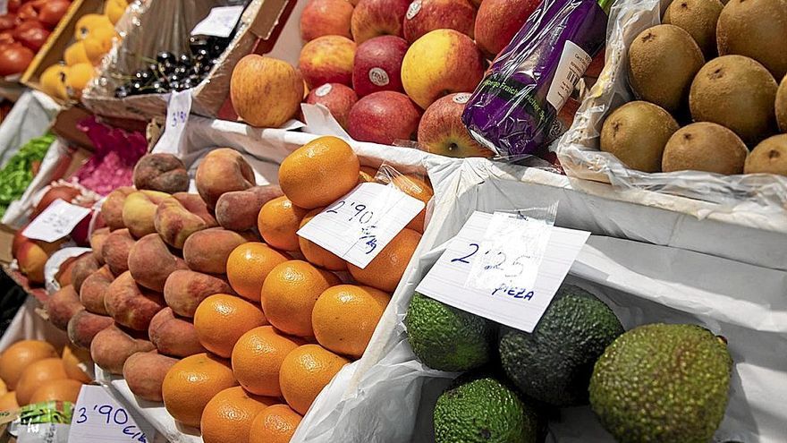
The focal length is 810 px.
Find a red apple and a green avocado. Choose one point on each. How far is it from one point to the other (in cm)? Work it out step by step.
Red apple: pixel (384, 118), depth ≈ 85.3 cm
Green avocado: pixel (560, 348), depth ≈ 53.4 cm
Gap across the image ≈ 22.7 cm
Depth gap = 85.3 - 53.4 = 31.9 cm
Distance = √(gap across the image² + depth gap²) = √(22.7² + 31.9²) = 39.2 cm
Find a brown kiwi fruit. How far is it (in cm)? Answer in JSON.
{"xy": [735, 97], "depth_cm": 55.0}
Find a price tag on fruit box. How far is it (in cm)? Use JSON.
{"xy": [503, 270], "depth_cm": 58.6}
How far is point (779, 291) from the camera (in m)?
0.541
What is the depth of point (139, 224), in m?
0.933
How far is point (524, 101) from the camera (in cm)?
67.0
